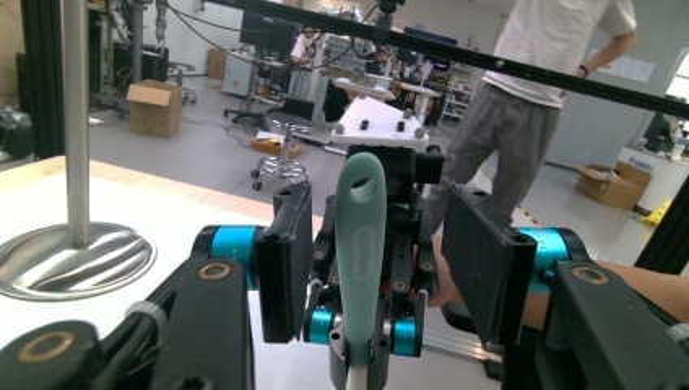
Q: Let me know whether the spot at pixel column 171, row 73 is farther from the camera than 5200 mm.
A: no
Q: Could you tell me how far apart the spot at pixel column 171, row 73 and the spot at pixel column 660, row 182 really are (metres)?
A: Just about 5.425 m.
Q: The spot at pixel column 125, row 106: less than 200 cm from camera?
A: no
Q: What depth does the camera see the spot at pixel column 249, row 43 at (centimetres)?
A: Roughly 342.2 cm.
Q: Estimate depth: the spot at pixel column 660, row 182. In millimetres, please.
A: About 3809 mm.
